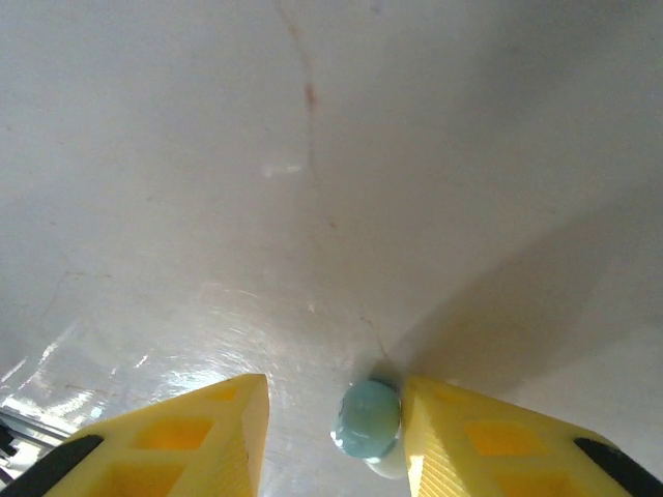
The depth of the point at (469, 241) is 0.067 m.
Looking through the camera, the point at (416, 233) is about 0.069 m away.
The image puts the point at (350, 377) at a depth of 0.102 m.
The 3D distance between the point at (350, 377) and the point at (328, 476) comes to 0.067 m.
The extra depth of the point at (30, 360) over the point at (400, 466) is 0.083 m.
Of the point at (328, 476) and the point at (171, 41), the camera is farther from the point at (328, 476).
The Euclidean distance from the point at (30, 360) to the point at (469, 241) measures 0.209 m.
